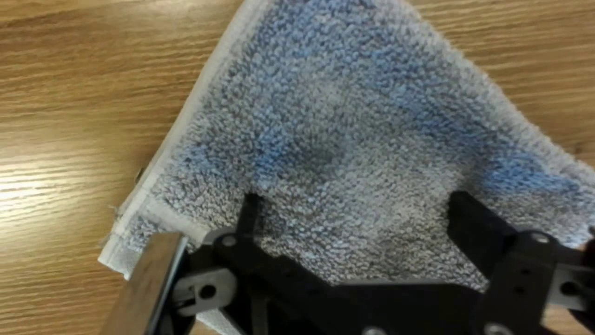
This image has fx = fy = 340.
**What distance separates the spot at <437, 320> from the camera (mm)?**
About 83 mm

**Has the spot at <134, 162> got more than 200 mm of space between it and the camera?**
No

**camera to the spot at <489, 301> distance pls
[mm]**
About 78 mm

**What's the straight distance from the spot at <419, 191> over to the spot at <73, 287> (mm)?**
About 196 mm

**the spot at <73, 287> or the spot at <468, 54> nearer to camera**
The spot at <468, 54>

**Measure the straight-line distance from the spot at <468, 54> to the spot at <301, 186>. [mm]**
About 92 mm

